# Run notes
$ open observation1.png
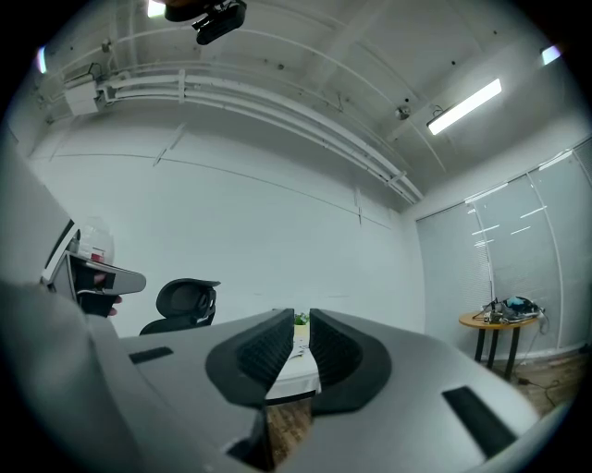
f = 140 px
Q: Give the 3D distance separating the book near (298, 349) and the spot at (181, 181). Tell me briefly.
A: My estimate is 1.658 m.
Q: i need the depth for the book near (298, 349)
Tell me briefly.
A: Approximately 0.706 m.
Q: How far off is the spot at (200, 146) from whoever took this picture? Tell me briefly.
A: 1.193 m from the camera.
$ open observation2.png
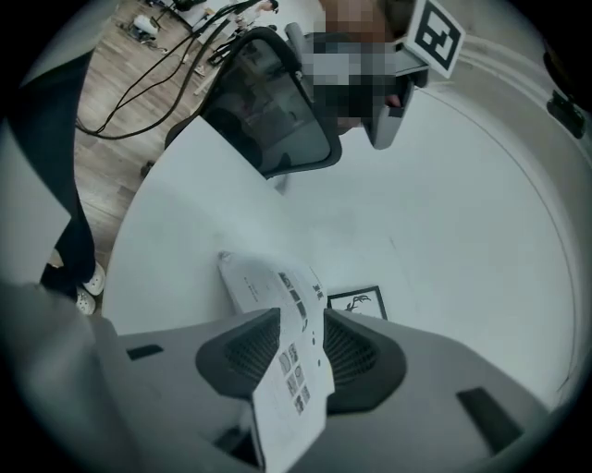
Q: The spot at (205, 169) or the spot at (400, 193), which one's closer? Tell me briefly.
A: That's the spot at (205, 169).
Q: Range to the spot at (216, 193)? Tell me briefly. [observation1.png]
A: Roughly 1.151 m from the viewpoint.
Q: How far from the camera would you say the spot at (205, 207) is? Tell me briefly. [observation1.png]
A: Looks like 1.079 m.
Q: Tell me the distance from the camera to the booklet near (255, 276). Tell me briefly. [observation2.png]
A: About 0.191 m from the camera.
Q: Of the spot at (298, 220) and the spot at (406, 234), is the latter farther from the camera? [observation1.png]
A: Yep
